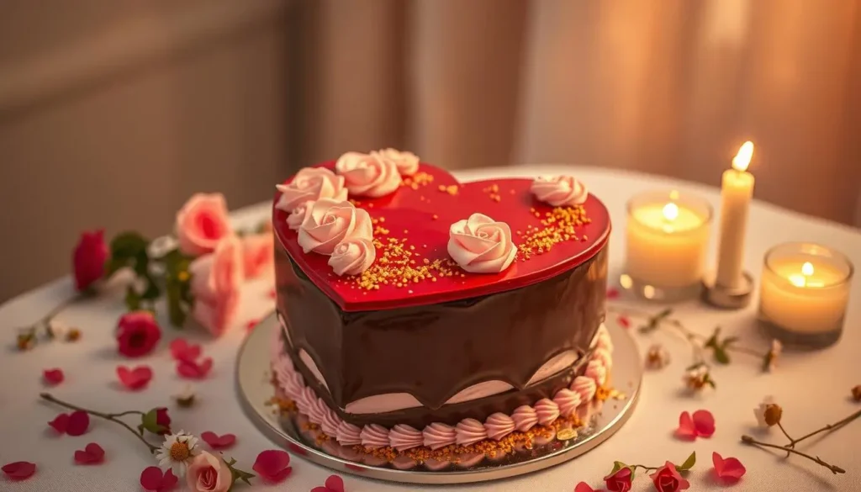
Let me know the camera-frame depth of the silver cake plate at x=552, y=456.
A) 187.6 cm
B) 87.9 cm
B
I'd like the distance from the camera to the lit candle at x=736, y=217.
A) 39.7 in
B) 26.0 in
A
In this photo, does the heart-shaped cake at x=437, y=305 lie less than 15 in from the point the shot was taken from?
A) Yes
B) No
B
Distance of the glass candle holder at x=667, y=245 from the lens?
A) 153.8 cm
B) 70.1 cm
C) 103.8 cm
C
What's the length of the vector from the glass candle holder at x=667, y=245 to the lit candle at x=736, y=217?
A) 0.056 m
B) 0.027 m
A
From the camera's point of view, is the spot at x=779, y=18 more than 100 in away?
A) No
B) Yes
A
